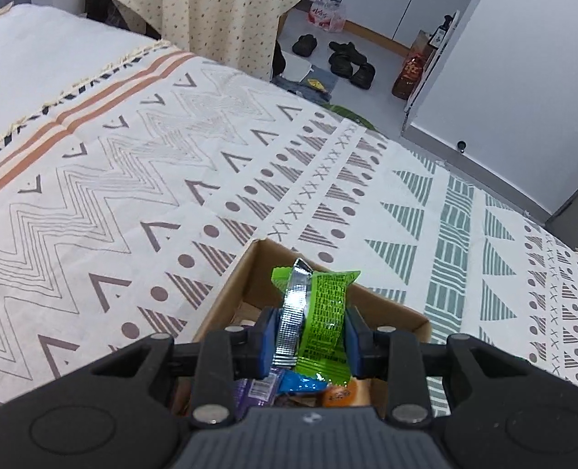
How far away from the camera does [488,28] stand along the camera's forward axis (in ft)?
3.13

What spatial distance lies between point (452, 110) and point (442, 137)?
0.15 m

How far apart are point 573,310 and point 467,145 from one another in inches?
44.77

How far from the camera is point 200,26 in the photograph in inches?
26.08

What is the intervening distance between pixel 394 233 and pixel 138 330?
0.32 meters

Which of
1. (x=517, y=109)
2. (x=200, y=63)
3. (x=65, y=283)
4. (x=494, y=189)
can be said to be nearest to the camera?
(x=65, y=283)

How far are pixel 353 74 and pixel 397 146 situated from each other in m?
1.33

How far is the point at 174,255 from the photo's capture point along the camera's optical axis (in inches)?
12.72

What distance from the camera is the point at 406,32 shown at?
6.688ft

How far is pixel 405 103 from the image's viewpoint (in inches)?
64.48

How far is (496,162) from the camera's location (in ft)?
4.37

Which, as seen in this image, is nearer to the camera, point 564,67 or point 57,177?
point 57,177

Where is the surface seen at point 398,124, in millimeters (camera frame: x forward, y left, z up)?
(1490, -511, 522)

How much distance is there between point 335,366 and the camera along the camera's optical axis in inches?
5.19

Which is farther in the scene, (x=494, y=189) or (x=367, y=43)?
(x=367, y=43)

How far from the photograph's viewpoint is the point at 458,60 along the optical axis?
1115mm

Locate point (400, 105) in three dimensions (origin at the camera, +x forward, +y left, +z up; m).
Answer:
(1.609, -0.572, 0.674)
